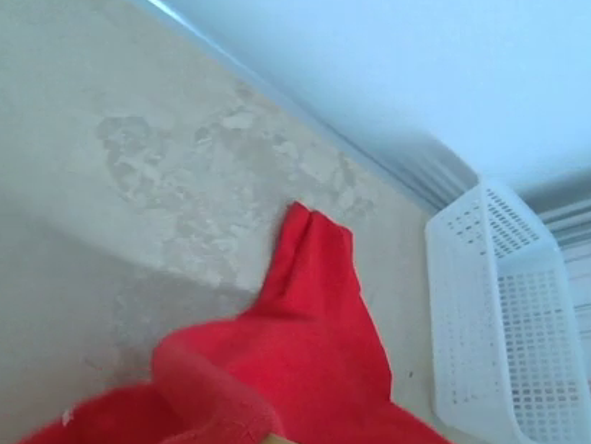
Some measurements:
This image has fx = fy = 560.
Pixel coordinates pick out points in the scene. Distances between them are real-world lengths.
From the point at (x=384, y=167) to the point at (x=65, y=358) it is 53.0 cm.
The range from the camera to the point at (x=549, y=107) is 79.0 cm.
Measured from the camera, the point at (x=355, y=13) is 65.1 cm away.
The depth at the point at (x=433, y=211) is 85.1 cm.
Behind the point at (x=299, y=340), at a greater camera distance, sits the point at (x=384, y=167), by 28.5 cm.
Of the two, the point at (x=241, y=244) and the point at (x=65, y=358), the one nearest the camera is the point at (x=65, y=358).
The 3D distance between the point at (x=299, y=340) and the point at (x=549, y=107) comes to 51.1 cm.
